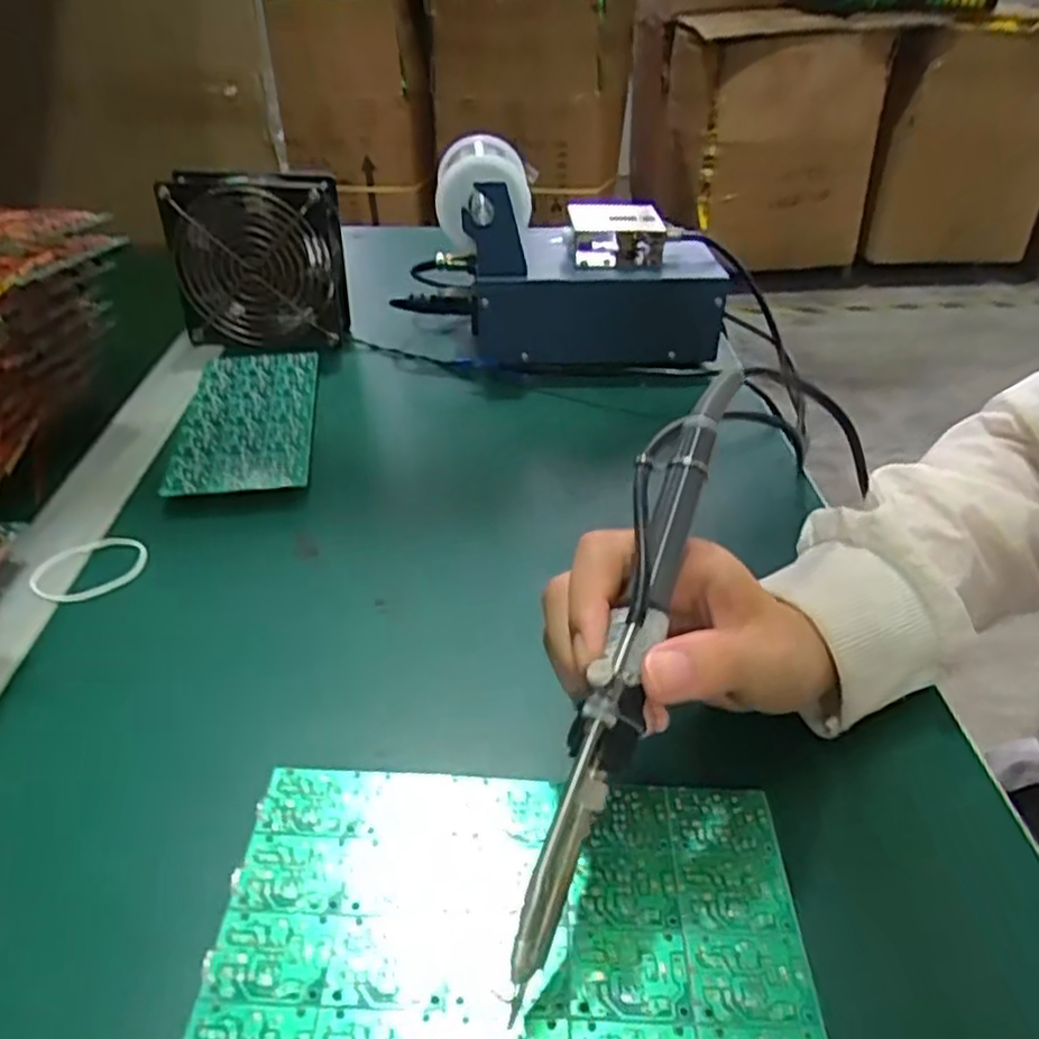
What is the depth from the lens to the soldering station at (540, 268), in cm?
58.5
